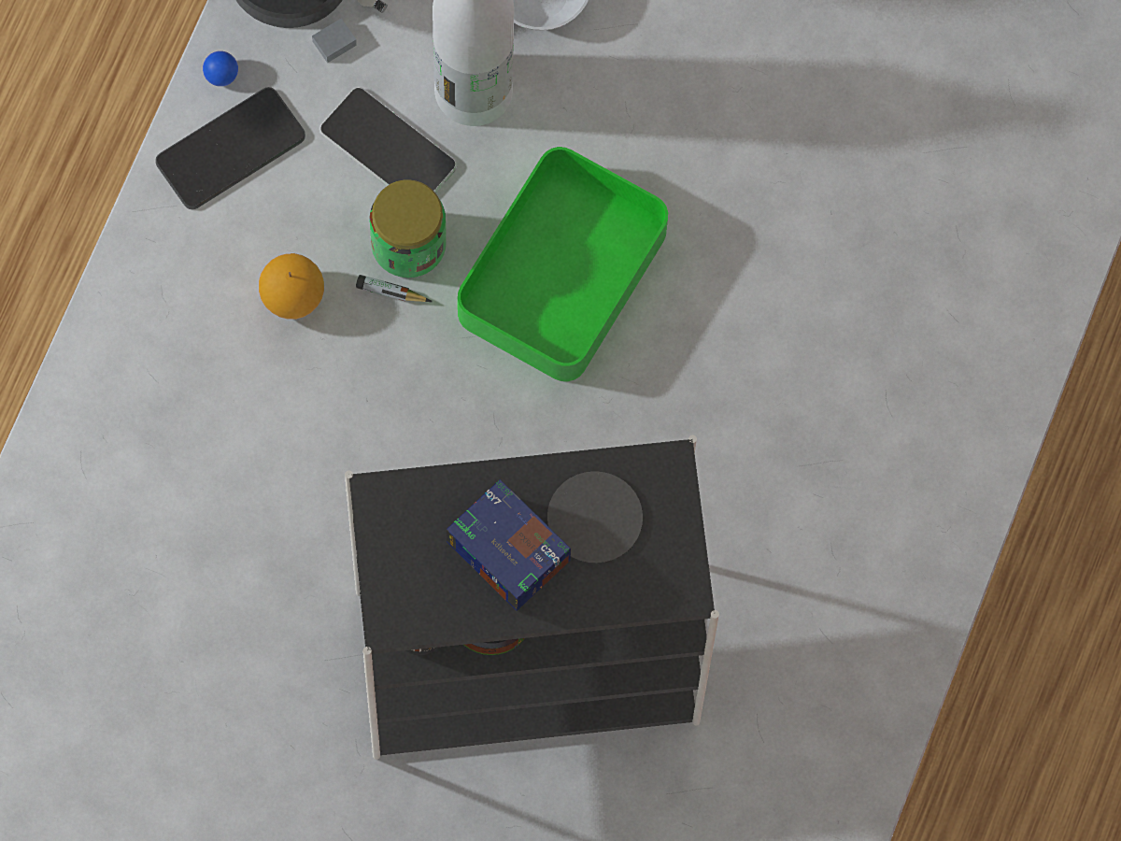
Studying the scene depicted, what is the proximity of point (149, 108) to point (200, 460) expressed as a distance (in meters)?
1.14

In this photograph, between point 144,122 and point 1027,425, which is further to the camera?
point 144,122

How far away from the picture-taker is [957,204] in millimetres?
5244

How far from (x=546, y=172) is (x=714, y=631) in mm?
757

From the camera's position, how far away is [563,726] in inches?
198.35

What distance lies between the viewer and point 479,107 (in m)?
5.21

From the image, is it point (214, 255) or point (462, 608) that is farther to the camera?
point (214, 255)

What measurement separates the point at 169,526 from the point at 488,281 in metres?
0.45

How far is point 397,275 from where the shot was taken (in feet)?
17.05

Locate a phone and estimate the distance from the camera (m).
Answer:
[230, 148], 5.242 m

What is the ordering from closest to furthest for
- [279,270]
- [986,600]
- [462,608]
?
[462,608] < [279,270] < [986,600]

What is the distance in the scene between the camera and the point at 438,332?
5.19 meters

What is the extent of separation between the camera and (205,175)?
5.23 metres

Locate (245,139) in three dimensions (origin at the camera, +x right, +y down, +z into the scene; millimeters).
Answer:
(-352, -314, 5246)

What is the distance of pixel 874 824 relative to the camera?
5026 millimetres

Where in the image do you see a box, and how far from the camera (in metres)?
(508, 545), 4.615 metres

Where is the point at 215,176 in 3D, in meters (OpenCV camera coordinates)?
(-0.384, -0.272, 5.232)

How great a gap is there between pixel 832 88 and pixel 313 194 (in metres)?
0.60

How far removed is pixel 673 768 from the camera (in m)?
5.04
